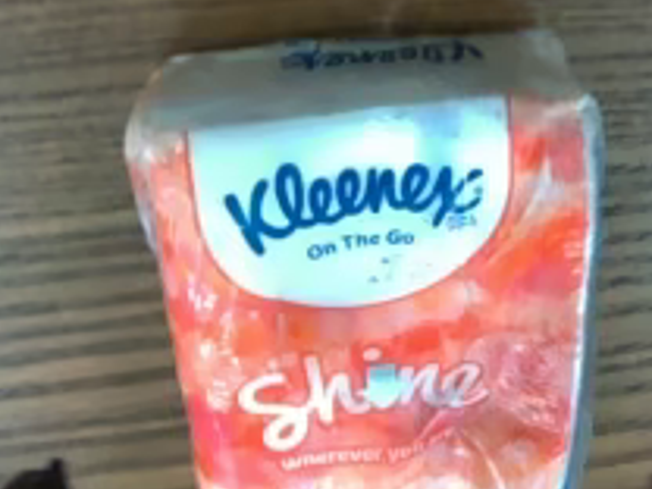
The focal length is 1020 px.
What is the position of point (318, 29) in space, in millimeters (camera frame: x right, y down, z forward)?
(-1, -29, 134)

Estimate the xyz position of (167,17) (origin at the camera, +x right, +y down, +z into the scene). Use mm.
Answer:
(-21, -30, 132)

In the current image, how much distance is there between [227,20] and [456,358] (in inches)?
2.10

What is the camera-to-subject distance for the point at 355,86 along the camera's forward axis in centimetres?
11.3

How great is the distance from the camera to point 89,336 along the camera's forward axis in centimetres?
16.0

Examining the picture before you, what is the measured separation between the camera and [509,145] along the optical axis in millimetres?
106

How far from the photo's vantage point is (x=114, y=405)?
0.168 meters

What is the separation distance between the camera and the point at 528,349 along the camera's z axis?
4.64 inches

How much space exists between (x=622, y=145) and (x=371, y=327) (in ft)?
0.180

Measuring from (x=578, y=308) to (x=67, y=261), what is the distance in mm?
76

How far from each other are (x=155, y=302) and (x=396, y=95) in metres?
0.065

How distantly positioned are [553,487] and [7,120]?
0.283ft

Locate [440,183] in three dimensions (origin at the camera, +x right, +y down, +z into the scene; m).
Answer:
(0.012, -0.007, 0.107)

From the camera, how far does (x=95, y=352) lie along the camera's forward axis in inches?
6.38

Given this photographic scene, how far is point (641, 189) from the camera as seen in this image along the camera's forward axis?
0.150 m

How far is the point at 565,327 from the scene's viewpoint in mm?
118

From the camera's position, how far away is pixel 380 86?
0.366ft
